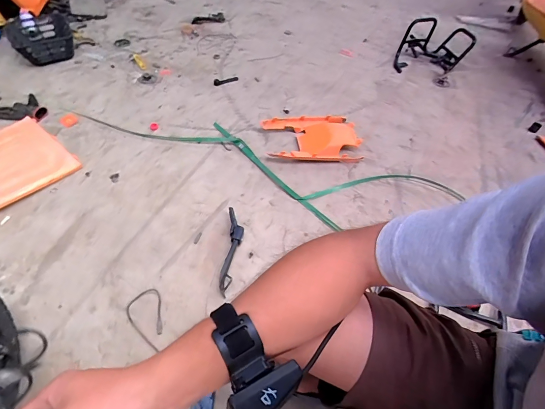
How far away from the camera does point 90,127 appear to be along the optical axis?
1.220 metres

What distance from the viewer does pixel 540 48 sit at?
72.80 inches

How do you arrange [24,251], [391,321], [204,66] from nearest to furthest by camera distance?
[391,321]
[24,251]
[204,66]

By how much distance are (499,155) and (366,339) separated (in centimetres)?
126.9

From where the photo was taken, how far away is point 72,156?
105.4 centimetres

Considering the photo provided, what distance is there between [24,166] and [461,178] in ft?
4.917

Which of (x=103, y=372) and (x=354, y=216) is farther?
(x=354, y=216)

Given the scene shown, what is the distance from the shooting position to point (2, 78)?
137.7cm

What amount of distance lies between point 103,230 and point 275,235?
513mm

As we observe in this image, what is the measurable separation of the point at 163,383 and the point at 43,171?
1.038 meters

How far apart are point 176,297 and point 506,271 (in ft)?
2.382

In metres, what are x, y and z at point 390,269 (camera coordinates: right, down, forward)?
(0.111, 0.061, 0.288)

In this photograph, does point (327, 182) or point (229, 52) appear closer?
point (327, 182)

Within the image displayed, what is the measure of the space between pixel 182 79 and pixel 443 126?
48.30 inches

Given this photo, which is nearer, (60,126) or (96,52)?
(60,126)

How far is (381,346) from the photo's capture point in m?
0.342

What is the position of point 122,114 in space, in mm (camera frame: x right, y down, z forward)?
(-617, -368, 1258)

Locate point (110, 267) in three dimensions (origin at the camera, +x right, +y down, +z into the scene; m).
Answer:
(-0.446, 0.174, 0.844)

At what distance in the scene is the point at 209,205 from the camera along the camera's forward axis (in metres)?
0.996

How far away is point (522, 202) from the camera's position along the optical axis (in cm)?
22.1

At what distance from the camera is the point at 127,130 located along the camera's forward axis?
1.200 meters

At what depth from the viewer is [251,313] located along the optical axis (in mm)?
278

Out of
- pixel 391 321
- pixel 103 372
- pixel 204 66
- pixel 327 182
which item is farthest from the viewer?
pixel 204 66
